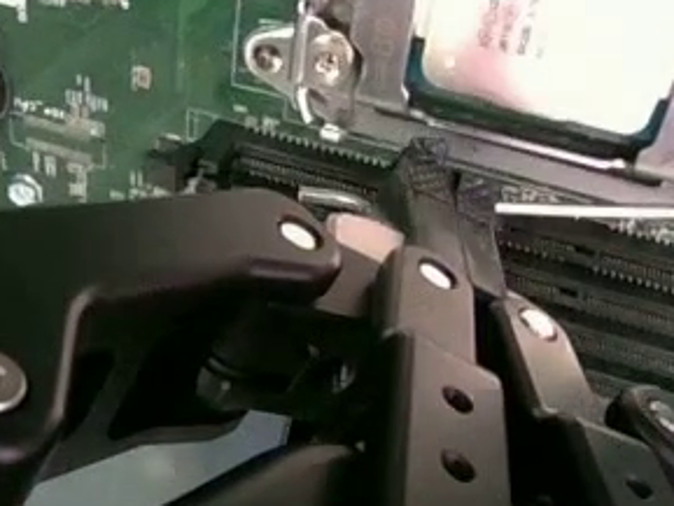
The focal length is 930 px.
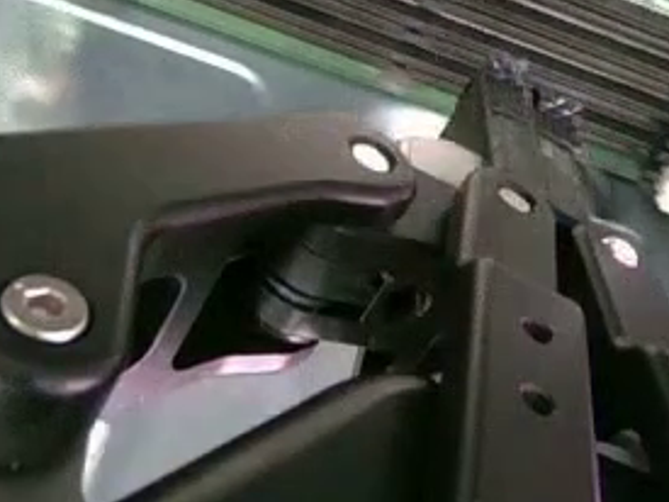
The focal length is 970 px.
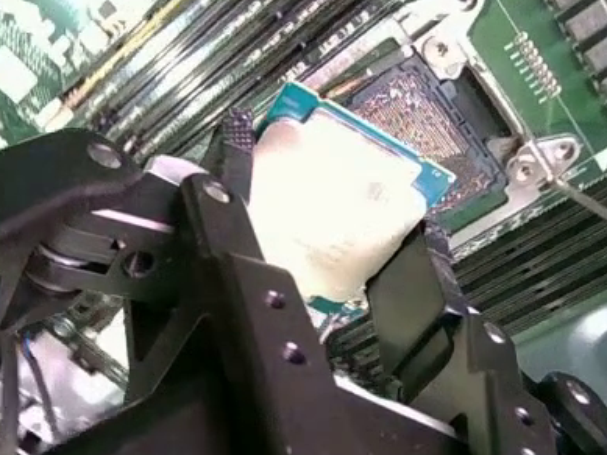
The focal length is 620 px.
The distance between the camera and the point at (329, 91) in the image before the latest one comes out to 228 mm.
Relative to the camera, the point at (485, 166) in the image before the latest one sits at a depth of 121 mm.
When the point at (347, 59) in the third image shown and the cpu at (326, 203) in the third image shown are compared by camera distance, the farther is the point at (347, 59) in the third image shown.
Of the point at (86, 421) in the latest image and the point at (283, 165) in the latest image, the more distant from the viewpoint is the point at (86, 421) in the latest image.
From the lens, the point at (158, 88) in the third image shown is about 180 mm away.
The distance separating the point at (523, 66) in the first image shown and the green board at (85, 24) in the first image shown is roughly 84 mm.
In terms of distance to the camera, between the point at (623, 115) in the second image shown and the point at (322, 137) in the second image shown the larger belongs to the point at (623, 115) in the second image shown.
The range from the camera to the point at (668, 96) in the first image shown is 146 mm.
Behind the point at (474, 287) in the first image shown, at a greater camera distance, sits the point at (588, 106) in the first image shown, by 21 mm.
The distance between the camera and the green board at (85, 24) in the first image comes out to 177 mm.
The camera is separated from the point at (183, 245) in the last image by 102 mm.
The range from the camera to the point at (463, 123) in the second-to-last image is 147 mm.
